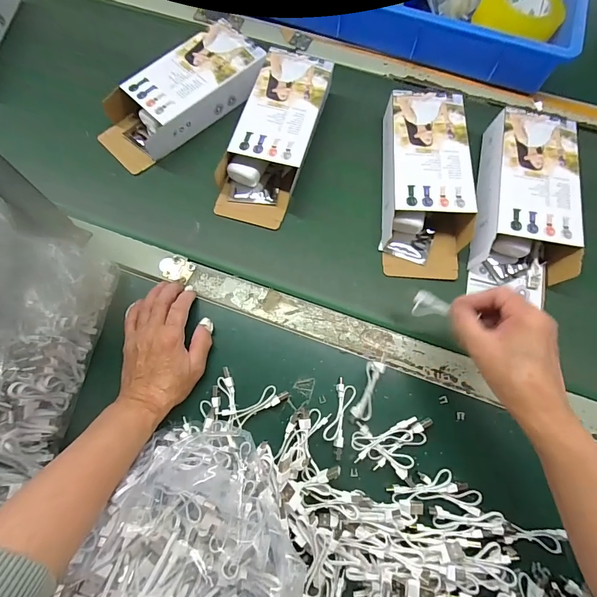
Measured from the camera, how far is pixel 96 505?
0.883 ft

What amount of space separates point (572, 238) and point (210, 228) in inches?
17.38

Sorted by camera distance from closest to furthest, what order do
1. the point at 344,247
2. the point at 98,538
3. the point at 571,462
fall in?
the point at 571,462 < the point at 98,538 < the point at 344,247

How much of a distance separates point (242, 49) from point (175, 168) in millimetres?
194

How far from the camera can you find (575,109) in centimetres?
53.1

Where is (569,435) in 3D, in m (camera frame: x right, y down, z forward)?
(0.202, 0.102, 0.259)

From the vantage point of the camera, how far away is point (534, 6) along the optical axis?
55.2 centimetres

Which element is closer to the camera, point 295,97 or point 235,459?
point 235,459

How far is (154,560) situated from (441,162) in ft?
1.69

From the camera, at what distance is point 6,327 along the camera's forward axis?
0.31 meters

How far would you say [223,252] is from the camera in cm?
45.5

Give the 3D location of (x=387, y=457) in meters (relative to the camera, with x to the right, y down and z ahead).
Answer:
(0.092, 0.163, 0.357)

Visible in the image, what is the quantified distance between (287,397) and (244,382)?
0.167 ft

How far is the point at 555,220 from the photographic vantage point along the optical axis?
411mm

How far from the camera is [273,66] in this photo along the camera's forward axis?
0.49 metres

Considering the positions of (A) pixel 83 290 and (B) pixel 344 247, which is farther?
(B) pixel 344 247

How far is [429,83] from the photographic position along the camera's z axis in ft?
1.79

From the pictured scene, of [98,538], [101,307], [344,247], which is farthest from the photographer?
[344,247]

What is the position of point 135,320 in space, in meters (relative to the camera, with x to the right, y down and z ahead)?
(-0.182, 0.025, 0.388)

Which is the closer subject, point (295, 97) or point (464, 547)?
point (464, 547)

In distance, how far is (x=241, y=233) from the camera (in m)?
0.47

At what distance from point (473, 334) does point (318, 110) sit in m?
0.35

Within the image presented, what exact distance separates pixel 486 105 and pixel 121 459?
0.67 m
